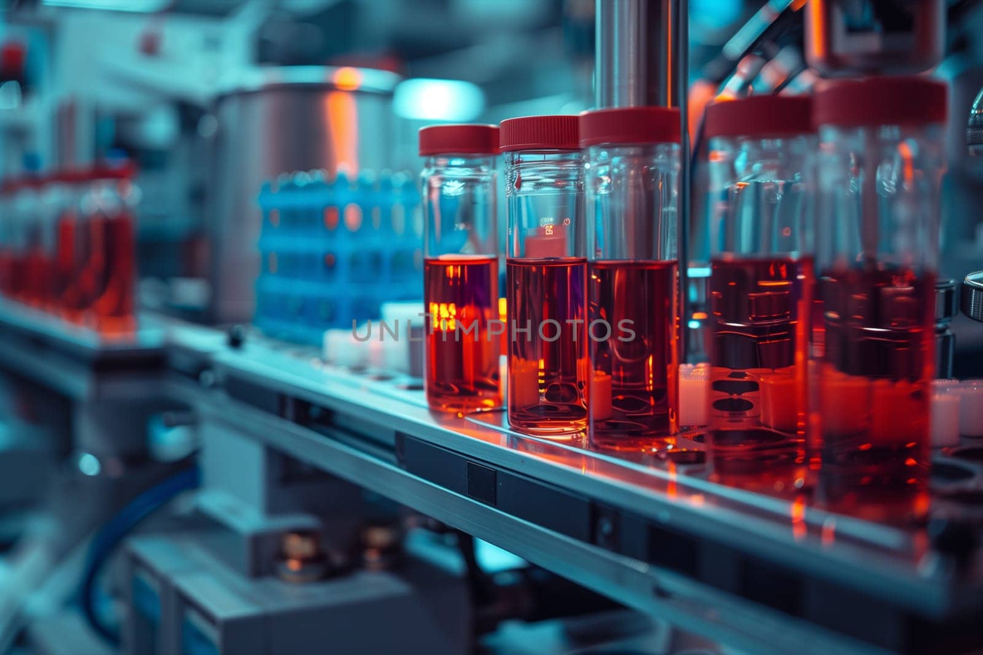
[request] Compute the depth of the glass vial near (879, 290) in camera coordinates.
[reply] 29.2 cm
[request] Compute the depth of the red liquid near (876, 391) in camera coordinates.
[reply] 29.4 cm
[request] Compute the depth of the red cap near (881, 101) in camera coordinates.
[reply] 28.1 cm
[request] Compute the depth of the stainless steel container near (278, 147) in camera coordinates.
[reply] 57.8 cm
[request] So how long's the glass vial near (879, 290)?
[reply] 8.7 cm
